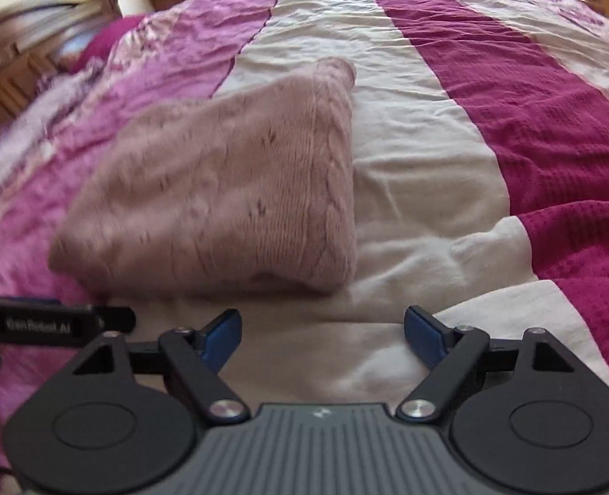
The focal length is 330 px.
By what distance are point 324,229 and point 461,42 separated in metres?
0.376

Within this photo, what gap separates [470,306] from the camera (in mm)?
144

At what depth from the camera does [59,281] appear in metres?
0.243

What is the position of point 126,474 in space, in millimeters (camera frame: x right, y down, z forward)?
(-29, 37, 38)

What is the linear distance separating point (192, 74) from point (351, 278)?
552mm

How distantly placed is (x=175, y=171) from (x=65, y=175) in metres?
0.335

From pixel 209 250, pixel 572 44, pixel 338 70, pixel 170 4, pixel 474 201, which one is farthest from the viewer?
pixel 170 4

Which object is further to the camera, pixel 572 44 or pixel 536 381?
pixel 572 44

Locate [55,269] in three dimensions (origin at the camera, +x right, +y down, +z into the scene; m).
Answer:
(-0.174, 0.017, 0.180)

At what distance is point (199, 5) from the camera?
1019 mm

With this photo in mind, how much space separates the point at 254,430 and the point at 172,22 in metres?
1.401

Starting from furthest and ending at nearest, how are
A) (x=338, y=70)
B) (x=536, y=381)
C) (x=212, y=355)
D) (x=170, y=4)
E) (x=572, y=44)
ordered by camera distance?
1. (x=170, y=4)
2. (x=572, y=44)
3. (x=338, y=70)
4. (x=212, y=355)
5. (x=536, y=381)

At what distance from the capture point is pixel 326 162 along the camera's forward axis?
0.531 feet

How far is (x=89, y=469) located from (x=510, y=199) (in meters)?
0.219

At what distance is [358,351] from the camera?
0.143 m

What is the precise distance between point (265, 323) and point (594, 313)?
167 millimetres

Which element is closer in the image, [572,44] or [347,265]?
[347,265]

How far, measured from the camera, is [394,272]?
0.525 ft

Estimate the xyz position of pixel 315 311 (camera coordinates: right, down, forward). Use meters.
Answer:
(0.005, 0.032, 0.161)

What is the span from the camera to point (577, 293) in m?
0.121

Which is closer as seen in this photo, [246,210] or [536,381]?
[536,381]

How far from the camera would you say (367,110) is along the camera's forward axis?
0.265 meters

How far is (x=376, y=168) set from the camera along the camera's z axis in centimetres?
20.9
